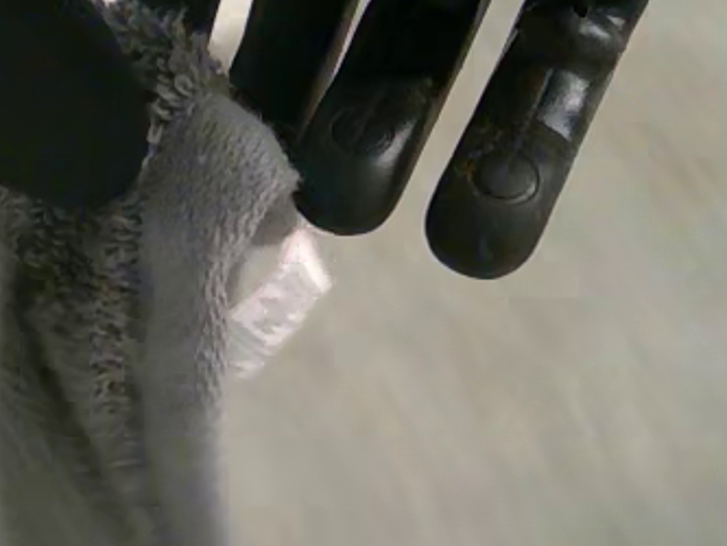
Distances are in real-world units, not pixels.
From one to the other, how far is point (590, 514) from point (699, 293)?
0.175 m

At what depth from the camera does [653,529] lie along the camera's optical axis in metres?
0.581

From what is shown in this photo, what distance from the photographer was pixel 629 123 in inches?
28.37

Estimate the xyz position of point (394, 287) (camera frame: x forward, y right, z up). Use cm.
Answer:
(70.3, 2.2, -1.1)

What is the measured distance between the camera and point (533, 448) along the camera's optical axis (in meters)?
0.620

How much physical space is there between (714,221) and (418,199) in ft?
0.716

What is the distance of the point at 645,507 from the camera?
0.588 meters

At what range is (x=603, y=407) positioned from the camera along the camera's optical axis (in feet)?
2.044

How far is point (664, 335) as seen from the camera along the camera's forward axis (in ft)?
2.090

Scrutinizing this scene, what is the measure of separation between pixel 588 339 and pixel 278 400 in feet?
0.765

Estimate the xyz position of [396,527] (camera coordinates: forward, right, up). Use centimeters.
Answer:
(61.5, 2.1, -17.7)

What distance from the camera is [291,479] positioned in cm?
64.6

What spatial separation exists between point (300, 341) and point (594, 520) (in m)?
0.250

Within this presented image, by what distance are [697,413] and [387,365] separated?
0.211m

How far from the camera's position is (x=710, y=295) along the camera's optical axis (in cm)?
64.2

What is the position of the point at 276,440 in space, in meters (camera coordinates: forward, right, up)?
(0.664, -0.068, -0.128)

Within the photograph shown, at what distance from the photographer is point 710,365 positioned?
0.621 m
